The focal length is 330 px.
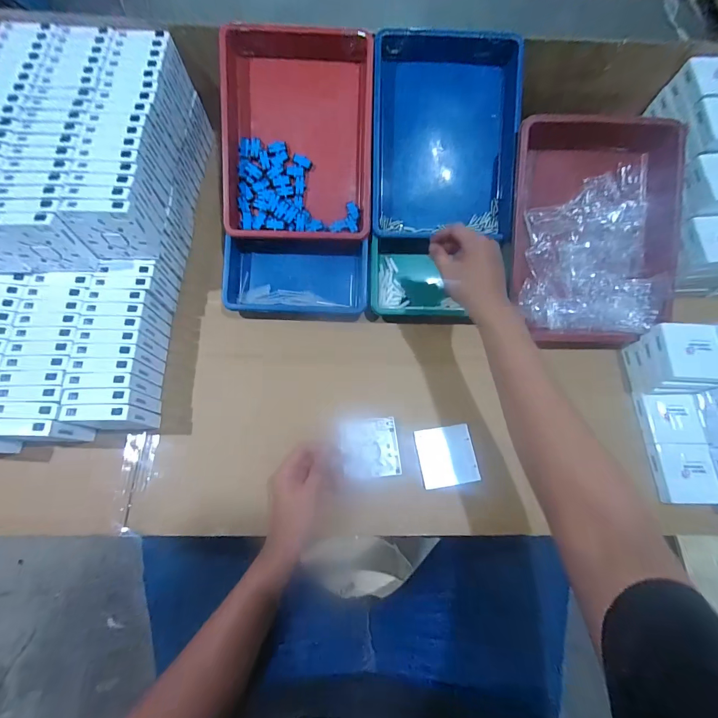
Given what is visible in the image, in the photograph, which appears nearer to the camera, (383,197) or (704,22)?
(383,197)

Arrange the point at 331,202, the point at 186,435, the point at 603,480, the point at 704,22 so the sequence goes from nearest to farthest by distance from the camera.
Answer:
the point at 603,480
the point at 186,435
the point at 331,202
the point at 704,22

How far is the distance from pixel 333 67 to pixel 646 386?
730mm

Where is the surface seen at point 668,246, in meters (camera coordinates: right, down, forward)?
(0.509, -0.184, 0.550)

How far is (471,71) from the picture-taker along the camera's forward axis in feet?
1.817

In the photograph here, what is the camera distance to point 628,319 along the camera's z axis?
1.850 feet

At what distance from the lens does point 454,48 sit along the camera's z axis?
535 mm

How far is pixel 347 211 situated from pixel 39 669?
1.588 m

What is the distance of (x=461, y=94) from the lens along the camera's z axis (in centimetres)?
56.2

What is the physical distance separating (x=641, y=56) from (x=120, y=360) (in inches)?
38.83

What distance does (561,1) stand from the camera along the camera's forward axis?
5.112 ft

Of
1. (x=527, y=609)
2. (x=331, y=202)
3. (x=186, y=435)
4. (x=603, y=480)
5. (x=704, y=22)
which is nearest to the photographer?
(x=603, y=480)

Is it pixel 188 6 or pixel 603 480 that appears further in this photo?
pixel 188 6

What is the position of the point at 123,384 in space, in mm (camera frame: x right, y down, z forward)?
(-321, 34, 456)

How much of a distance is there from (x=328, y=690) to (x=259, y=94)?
833mm

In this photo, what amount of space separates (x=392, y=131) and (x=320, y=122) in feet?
0.398

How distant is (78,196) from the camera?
44.0 centimetres

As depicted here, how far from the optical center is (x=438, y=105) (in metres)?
0.566

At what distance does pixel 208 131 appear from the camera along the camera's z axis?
66.4 centimetres

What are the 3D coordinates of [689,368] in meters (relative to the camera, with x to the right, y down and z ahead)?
(0.481, 0.013, 0.487)

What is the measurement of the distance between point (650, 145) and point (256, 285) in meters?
0.682

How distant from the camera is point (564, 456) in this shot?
36.2 cm

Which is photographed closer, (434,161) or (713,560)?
(434,161)
